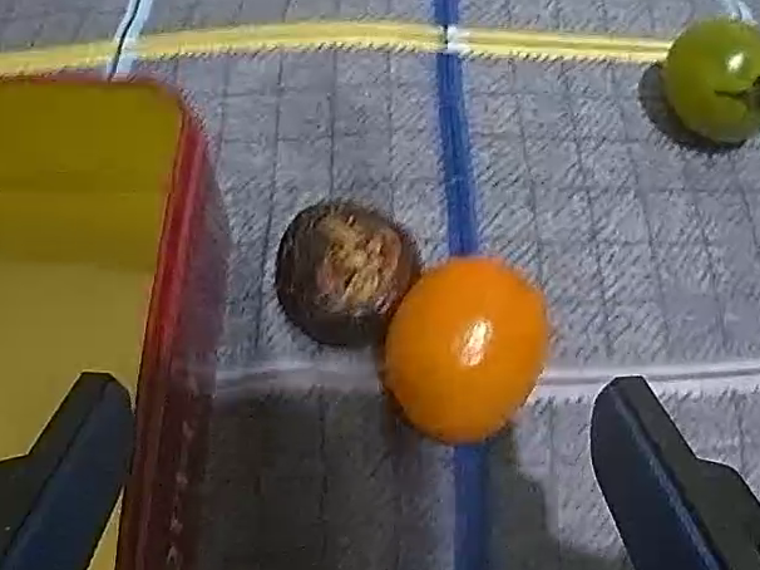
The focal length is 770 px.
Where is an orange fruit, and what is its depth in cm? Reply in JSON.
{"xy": [464, 348], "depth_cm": 15.2}
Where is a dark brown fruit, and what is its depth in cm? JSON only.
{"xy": [344, 271], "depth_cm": 17.4}
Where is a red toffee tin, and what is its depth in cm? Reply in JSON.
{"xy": [176, 458], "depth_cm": 13.9}
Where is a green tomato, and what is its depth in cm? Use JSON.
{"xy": [725, 78], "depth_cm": 19.4}
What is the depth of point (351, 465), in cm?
16.6
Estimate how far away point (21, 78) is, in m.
0.171
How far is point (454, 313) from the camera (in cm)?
15.5
